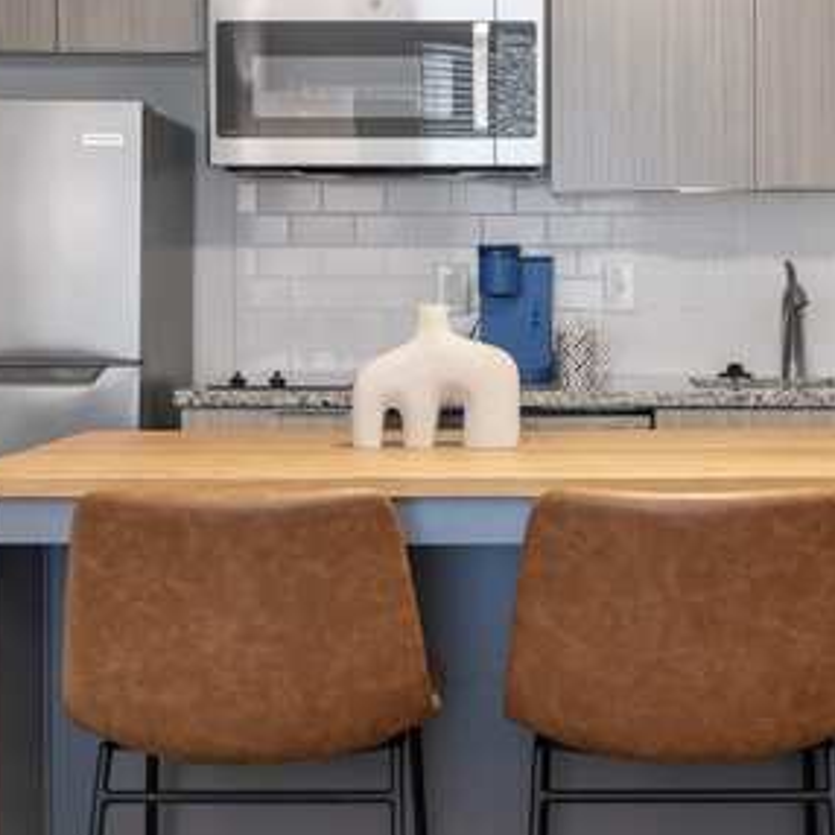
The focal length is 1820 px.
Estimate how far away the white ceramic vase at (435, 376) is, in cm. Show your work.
Edge pixels: (352, 385), (520, 384)
True size ≈ 25.9 cm
Size in pixels = √((520 - 352)² + (385 - 384)²) = 168 px
Depth = focal length × true size / size in pixels = 1820 × 25.9 / 168 = 280.6 cm
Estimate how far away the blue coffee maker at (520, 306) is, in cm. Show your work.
Edge pixels: (521, 247), (521, 383)
True size ≈ 32.8 cm
Size in pixels = 383 - 247 = 136 px
Depth = focal length × true size / size in pixels = 1820 × 32.8 / 136 = 438.9 cm
